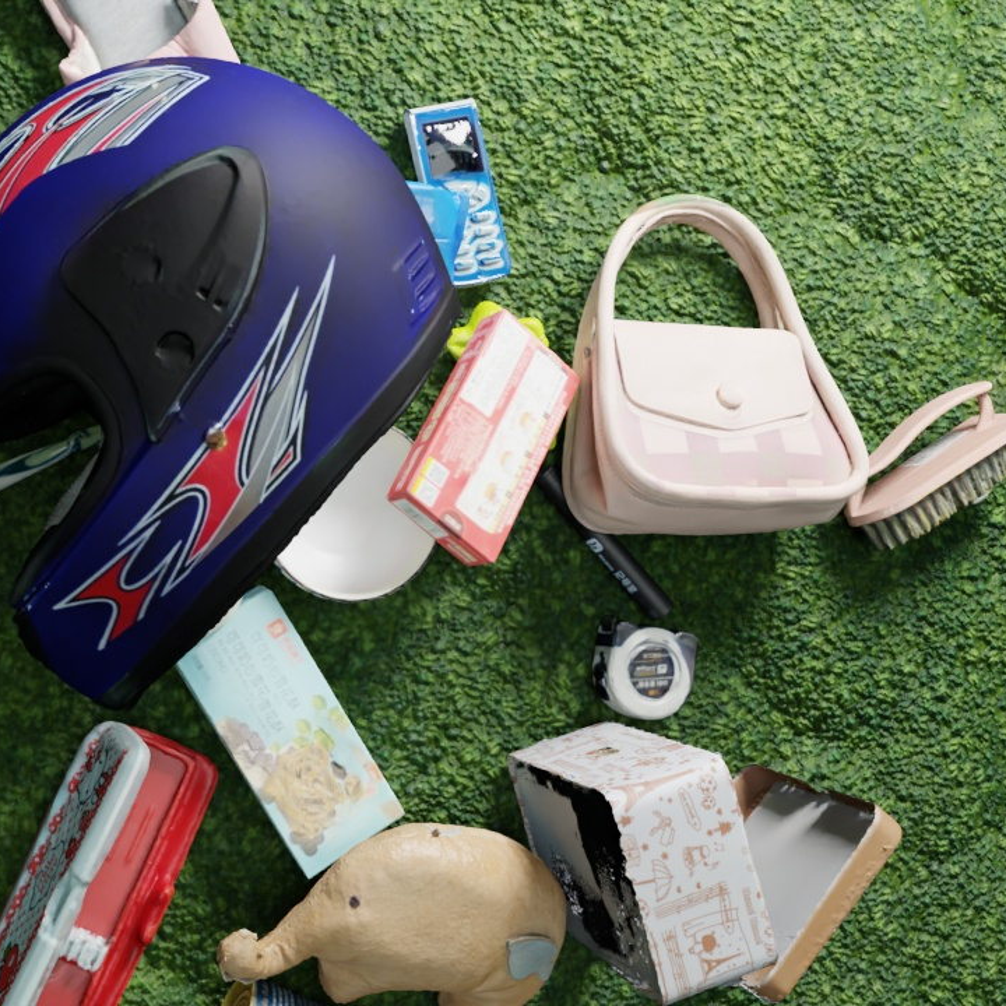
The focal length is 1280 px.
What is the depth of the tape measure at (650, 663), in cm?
87.8
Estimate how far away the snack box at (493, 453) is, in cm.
80.9
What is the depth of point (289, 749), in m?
0.788
